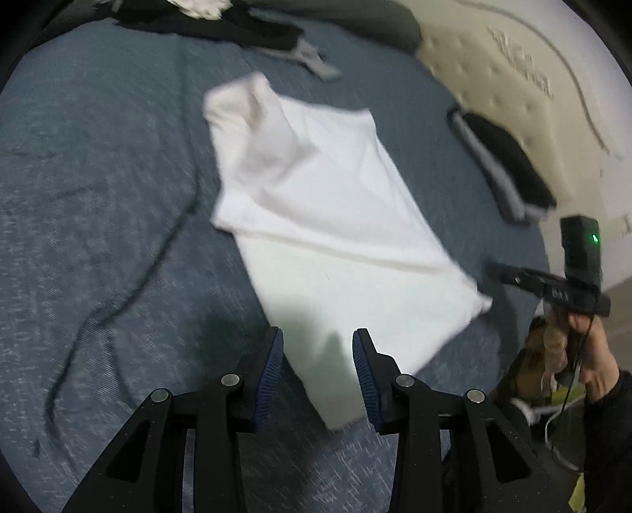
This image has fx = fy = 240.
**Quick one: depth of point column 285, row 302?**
16.9 cm.

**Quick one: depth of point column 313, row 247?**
18.7 cm.

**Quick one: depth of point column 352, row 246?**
19.5 cm.

